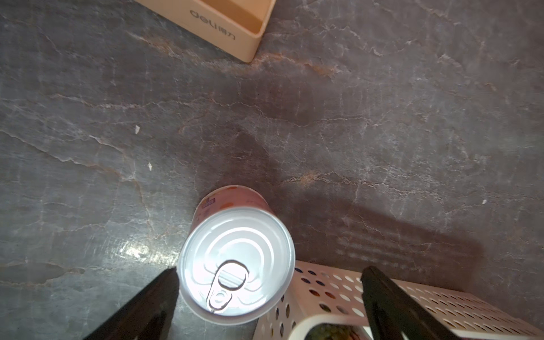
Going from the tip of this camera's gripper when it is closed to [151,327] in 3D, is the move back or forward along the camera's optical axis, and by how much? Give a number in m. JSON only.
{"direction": "back", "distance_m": 0.017}

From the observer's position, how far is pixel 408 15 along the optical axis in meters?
0.203

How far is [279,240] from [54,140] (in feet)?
0.587

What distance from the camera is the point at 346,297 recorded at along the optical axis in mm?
156

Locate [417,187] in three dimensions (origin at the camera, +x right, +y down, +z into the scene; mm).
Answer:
(180, 22, 233)

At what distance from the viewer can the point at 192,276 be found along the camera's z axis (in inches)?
4.59

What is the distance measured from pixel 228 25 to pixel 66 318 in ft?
0.811

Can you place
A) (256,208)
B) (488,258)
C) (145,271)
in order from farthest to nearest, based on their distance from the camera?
(488,258)
(145,271)
(256,208)

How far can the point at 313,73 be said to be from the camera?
0.605ft

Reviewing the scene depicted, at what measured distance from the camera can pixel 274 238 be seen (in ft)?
0.418

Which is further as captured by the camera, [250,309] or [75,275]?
[75,275]

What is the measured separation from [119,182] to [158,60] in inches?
3.82

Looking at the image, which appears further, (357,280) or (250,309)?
(357,280)

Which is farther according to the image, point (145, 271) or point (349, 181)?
point (349, 181)

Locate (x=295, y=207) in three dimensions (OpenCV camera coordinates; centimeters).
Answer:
(2.6, 3.7, 19.5)

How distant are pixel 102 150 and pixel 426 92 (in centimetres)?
32.7

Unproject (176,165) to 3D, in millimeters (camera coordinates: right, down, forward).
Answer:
(-80, -3, 163)

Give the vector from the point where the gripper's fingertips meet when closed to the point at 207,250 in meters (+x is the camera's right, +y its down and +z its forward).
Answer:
(-0.038, -0.003, 0.023)

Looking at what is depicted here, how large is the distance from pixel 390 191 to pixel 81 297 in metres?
0.312

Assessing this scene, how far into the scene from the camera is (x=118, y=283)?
16.2 centimetres

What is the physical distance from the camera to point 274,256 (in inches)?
5.09

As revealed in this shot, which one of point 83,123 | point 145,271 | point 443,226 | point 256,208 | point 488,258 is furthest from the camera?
point 488,258

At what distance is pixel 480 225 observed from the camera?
0.884 feet

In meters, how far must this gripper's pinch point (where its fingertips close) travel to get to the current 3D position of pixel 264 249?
0.032

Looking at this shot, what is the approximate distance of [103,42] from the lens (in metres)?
0.142

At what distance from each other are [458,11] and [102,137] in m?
0.382

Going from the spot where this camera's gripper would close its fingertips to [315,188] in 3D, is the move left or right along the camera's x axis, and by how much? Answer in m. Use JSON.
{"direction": "right", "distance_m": 0.047}
